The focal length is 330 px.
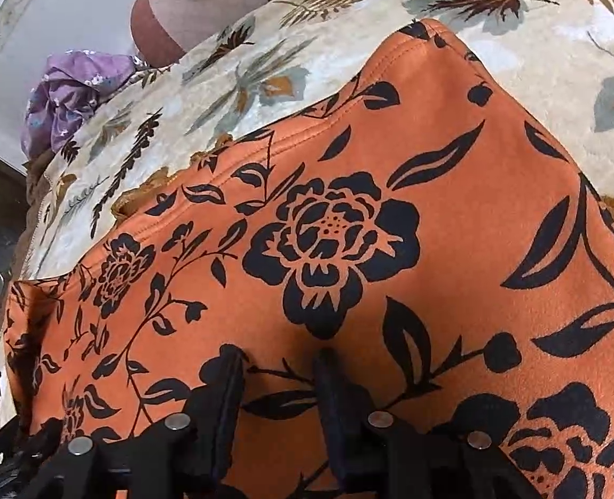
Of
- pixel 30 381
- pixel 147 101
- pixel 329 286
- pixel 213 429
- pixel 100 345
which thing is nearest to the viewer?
pixel 213 429

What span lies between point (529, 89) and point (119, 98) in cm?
69.0

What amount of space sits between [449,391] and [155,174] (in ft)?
1.10

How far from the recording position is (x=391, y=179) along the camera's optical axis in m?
0.13

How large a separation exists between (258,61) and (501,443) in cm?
39.4

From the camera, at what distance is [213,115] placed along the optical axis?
0.32m

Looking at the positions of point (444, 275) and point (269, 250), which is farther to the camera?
point (269, 250)

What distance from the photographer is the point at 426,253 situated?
0.11m

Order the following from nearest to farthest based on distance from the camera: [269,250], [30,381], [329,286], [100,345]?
1. [329,286]
2. [269,250]
3. [100,345]
4. [30,381]

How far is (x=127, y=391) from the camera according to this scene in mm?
143

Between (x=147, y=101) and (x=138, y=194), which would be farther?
(x=147, y=101)

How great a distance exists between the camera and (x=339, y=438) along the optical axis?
0.07m

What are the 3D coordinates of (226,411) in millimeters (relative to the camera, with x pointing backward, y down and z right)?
(-84, 46, -22)

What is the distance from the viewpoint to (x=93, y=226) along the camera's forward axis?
0.35m

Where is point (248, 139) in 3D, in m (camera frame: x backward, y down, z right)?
(-0.199, -0.071, -0.036)

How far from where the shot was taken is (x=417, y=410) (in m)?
0.09

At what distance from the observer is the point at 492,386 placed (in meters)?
0.08

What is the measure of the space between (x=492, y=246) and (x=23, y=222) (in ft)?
4.60

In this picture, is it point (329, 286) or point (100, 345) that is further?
point (100, 345)

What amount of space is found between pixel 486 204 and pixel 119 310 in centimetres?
21.1

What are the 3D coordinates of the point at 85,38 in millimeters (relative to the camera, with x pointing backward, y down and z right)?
(-671, -657, -637)

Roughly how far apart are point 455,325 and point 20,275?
0.77m

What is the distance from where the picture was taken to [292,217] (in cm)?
15.3
